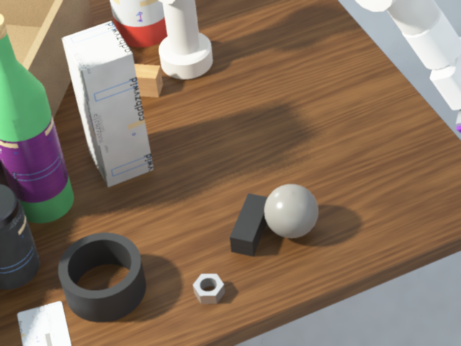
### how far between the nut near (206,282) and the block near (249,225)
In m, please.
Roughly 0.09 metres.

### Which of the surface at (62,147) and the nut near (206,282) is at the front, depth-wise?
the nut near (206,282)

### Give me the range from the camera to the block near (249,225). In m, please.
Looks like 1.28 metres.

### Say which is nearer to the lens: the ball near (291,210) or the surface at (57,122).
Pretty sure it's the ball near (291,210).

### dist the ball near (291,210) to the surface at (62,147)? In m, please.
Approximately 0.37 metres.

### Where along the depth axis is the surface at (417,30), counting from the camera? In m, please.
1.06 metres, roughly.

### what is distance of the surface at (285,52) to the camera
In m, please.
It's about 1.54 metres away.

### Estimate the depth separation of the surface at (178,107) relative to the surface at (2,186). In m, please.
Close to 0.26 metres.

